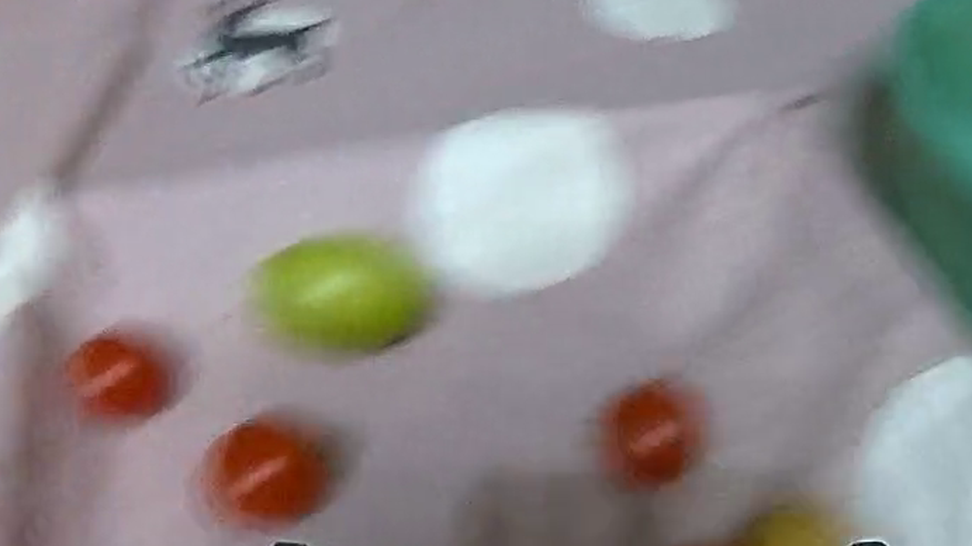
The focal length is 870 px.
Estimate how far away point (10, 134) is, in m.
0.32
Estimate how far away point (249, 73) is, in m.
0.35
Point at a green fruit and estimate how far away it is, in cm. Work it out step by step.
Position in the image: (343, 290)
Edges: (251, 294), (435, 294)
Span in the image = 435 - 251 = 184 px
Actual span ~ 5.5 cm
Distance = focal length * actual span / span in the image = 870 * 5.5 / 184 = 26.0 cm
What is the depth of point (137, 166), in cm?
28.6
